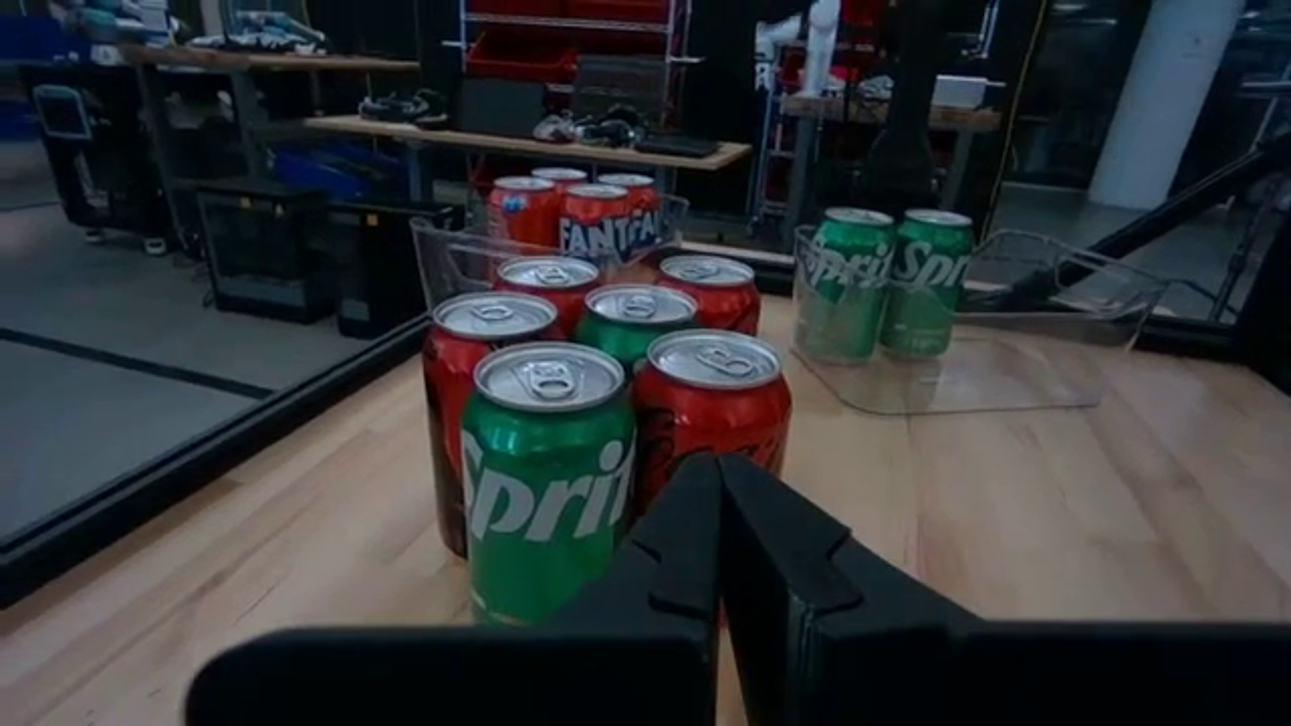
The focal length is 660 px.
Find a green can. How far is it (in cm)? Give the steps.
Pixel: (934, 234)
Endpoints: (916, 355), (940, 212)
Span in the image = sqrt((940 - 916)^2 + (355 - 212)^2) = 145 px
Actual span: about 12.3 cm
Depth = focal length * actual span / span in the image = 660 * 12.3 / 145 = 56.0 cm
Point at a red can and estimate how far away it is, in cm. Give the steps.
Pixel: (715, 279)
Endpoints: (657, 283), (759, 299)
Span in the image = sqrt((759 - 657)^2 + (299 - 283)^2) = 103 px
Actual span: about 5.9 cm
Depth = focal length * actual span / span in the image = 660 * 5.9 / 103 = 37.8 cm
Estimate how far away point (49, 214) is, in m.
4.020
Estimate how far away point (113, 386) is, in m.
2.207
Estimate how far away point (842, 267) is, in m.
0.519
